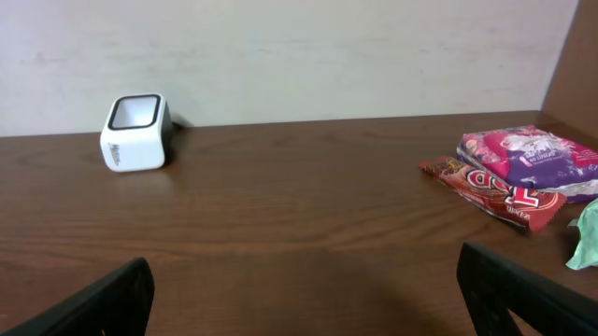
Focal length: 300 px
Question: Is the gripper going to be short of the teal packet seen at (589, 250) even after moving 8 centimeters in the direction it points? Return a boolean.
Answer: true

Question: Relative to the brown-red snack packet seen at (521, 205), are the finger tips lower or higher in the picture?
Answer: The finger tips are lower in the picture.

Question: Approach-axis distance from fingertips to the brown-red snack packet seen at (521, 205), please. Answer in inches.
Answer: 7.8 inches ahead.

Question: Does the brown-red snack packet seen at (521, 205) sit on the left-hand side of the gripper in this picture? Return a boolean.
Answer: false

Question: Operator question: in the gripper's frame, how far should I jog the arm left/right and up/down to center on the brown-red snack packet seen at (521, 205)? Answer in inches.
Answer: Shift 9.2 inches right and 3.8 inches down.

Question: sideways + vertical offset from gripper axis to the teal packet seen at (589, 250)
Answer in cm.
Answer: Move the gripper 27.4 centimeters right and 11.8 centimeters down.

